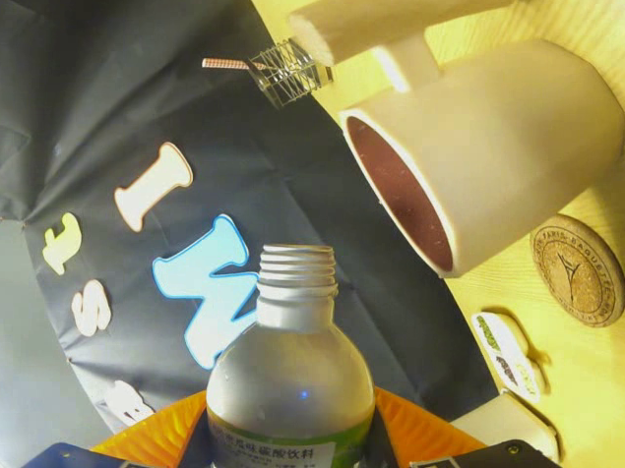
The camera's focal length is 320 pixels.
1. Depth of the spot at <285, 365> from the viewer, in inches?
4 in.
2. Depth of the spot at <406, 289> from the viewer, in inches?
24 in.
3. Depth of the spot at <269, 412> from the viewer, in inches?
3 in.
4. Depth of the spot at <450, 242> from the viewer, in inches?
3 in.
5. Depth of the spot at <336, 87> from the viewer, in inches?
17 in.
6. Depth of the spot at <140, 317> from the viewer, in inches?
31 in.
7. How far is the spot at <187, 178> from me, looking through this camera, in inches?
30 in.
